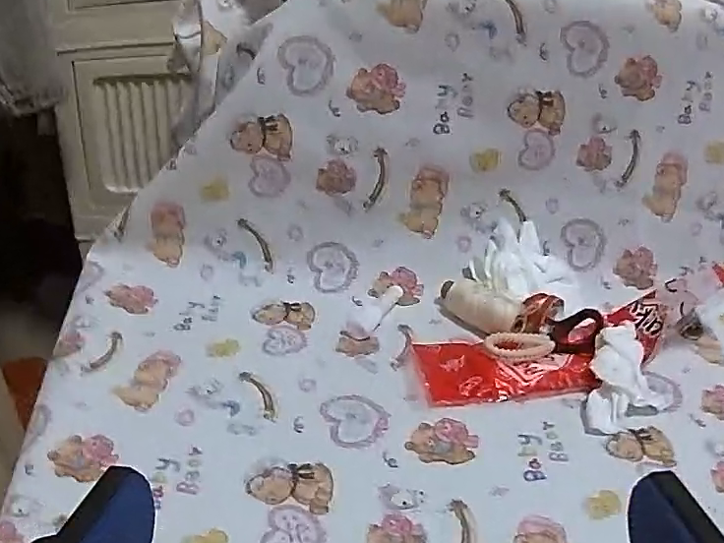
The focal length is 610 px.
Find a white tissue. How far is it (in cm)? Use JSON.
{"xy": [512, 266], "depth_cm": 36.6}
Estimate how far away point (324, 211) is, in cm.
37.2
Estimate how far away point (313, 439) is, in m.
0.272
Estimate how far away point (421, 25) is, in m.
0.324
